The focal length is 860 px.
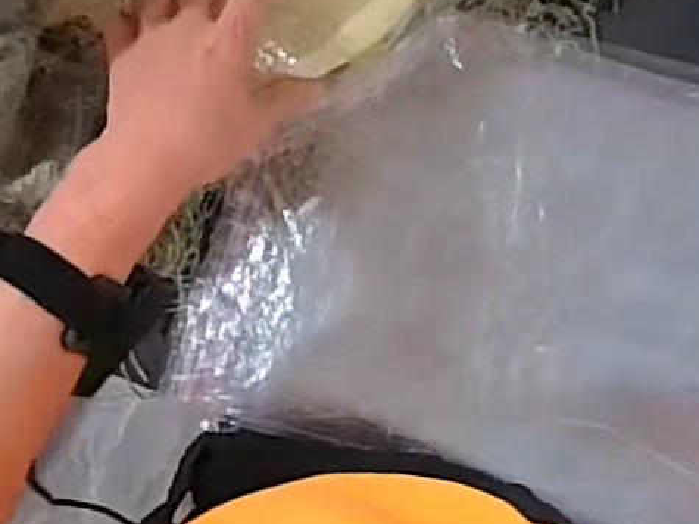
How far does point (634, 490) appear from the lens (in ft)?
1.739

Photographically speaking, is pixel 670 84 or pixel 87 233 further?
pixel 670 84

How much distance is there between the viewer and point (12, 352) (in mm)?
367

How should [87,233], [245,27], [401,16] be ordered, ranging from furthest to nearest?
1. [401,16]
2. [245,27]
3. [87,233]

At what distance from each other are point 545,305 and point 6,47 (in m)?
0.342

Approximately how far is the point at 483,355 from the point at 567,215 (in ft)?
0.345

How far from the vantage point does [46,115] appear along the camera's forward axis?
48.9 cm

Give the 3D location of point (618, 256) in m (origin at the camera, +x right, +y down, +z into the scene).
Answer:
(0.174, -0.003, 0.545)

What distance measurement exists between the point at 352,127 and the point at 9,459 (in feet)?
0.980

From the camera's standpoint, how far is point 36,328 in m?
0.372

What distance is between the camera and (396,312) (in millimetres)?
550

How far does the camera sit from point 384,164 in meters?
0.558

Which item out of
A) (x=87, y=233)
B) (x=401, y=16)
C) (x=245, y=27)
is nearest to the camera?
(x=87, y=233)

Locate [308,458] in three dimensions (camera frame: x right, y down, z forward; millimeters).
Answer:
(-26, 125, 543)

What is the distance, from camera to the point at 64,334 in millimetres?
374

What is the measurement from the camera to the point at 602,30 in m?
0.574

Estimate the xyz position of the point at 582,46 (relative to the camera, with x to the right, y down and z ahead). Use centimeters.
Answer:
(15.4, -14.2, 56.9)

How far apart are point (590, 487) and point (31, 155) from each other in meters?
0.386

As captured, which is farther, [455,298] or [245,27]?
[455,298]

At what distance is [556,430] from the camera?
21.15 inches

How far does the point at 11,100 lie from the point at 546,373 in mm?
348

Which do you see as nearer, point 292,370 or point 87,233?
point 87,233

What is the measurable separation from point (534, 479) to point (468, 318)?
11.0cm
